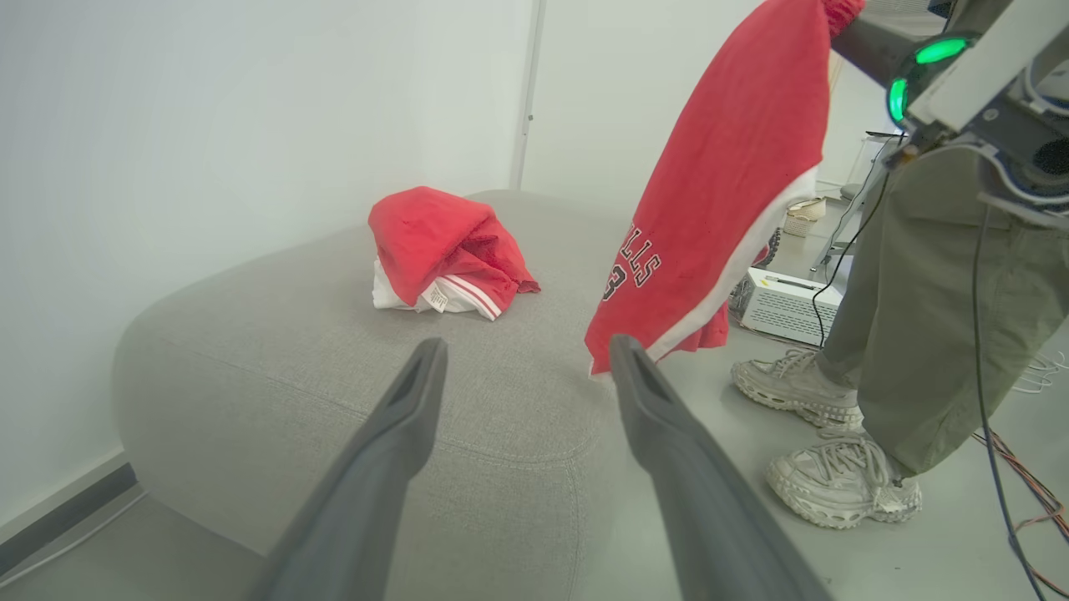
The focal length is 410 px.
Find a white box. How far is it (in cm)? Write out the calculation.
Pixel: (785, 305)
Edge pixels: (776, 336), (792, 276)
Size in the image = sqrt((792 - 776)^2 + (336 - 276)^2) = 62 px
True size: about 20.4 cm
Depth = focal length * true size / size in the image = 410 * 20.4 / 62 = 134.9 cm
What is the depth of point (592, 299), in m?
0.56
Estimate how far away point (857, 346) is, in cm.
80.6
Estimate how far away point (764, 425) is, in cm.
94.7
